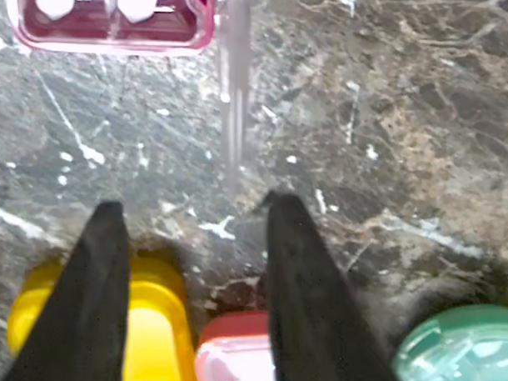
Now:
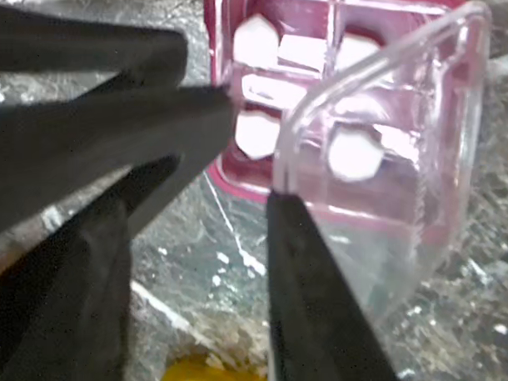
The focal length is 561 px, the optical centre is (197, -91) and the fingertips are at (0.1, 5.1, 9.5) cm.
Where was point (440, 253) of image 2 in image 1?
[241, 106]
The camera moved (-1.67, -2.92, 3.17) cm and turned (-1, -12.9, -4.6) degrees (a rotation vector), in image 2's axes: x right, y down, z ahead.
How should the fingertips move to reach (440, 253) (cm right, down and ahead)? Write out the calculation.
Same point in image 1: (241, 106)
Lens distortion: small
Without the rotation = (241, 106) rotated by (1, 12.9, 4.6) degrees = (355, 111)
Shift in y = 111 - 253 = -142 px
Pixels from centre = 111 - (-91) = 202 px
Depth = (focal length × move down - pixels from centre × move ahead) / shift = (561 × (-2.92) - 202 × 3.17) / (-142) = (-1638.12 - 640.34) / (-142) = -2278.46 / (-142) = 16.0 cm
Right of the camera ≈ 7.0 cm
Down from the camera ≈ 9.1 cm
Offset = (right, down, depth) - fingertips = (7.0, 9.1, 16.0) - (0.1, 5.1, 9.5) = (6.9, 4.0, 6.5) cm
Would the fingertips close on that exact spot? no
